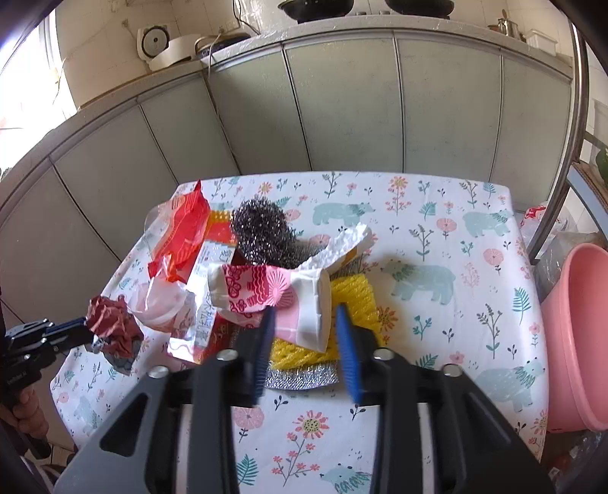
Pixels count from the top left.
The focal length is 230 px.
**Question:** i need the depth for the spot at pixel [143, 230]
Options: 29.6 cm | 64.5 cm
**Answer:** 64.5 cm

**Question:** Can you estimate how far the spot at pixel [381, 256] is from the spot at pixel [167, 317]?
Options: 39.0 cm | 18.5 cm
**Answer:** 18.5 cm

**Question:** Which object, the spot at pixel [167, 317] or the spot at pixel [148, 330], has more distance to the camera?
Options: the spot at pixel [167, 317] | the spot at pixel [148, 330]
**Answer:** the spot at pixel [148, 330]

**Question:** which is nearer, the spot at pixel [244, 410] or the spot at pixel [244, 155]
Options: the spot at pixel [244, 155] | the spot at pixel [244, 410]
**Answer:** the spot at pixel [244, 410]

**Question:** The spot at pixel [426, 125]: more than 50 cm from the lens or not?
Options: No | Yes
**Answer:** Yes

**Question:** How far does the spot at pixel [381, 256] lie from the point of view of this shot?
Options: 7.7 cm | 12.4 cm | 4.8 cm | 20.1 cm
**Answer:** 20.1 cm

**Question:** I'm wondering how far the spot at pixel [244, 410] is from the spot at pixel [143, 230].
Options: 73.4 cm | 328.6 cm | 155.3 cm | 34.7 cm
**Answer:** 73.4 cm

